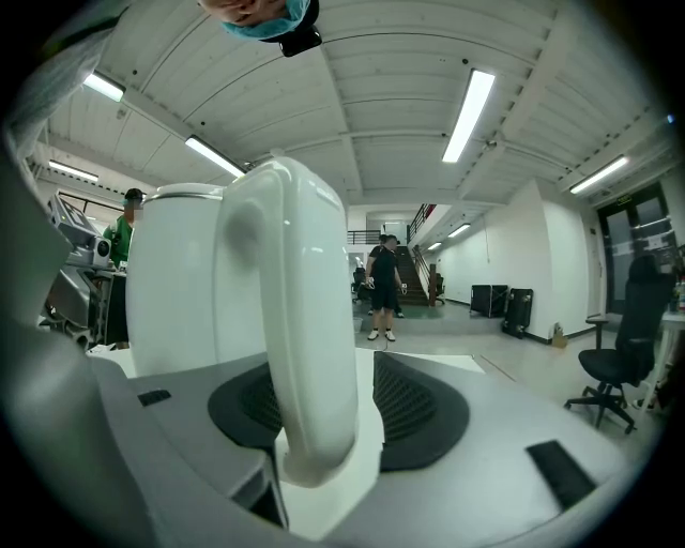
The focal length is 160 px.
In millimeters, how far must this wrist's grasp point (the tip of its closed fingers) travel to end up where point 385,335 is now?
2699

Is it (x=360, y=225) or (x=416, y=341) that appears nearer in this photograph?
(x=416, y=341)

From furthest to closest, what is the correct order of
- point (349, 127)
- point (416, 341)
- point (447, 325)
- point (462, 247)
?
1. point (462, 247)
2. point (447, 325)
3. point (416, 341)
4. point (349, 127)

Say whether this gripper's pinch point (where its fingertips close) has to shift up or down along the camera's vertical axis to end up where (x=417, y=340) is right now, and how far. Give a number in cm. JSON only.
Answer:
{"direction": "down", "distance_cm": 99.5}

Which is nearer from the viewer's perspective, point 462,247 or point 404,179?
point 404,179

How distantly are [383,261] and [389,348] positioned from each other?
126.4 centimetres

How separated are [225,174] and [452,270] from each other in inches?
248.06

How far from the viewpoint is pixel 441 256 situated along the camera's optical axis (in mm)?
5050

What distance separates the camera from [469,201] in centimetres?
240.7

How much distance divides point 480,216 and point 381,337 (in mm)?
3734

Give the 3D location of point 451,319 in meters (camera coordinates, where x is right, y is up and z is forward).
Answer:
(2.156, -0.875, 2.751)

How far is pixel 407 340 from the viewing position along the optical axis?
2358 millimetres

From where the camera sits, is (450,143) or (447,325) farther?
(447,325)

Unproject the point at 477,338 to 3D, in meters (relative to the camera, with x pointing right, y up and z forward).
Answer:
(2.209, -1.033, 2.047)

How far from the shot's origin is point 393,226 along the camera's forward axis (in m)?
5.13

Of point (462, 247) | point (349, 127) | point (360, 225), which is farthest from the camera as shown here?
point (360, 225)

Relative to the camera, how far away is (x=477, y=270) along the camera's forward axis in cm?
334.8

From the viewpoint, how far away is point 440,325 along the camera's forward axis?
8.731 ft

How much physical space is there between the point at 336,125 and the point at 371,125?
41.1cm

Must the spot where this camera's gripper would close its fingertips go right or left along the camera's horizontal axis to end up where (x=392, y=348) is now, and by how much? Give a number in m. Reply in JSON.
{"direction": "right", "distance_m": 0.736}

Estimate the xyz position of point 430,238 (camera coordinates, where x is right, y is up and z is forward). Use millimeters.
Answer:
(2878, 1190, 4729)

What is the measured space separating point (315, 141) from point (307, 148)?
16.4 centimetres

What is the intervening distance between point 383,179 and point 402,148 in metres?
0.76

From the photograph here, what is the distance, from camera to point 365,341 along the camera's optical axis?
2.39 metres

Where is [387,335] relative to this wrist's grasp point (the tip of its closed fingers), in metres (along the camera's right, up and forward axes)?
(0.757, -0.923, 2.341)

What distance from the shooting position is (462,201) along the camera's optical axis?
245.6cm

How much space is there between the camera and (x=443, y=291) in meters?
4.66
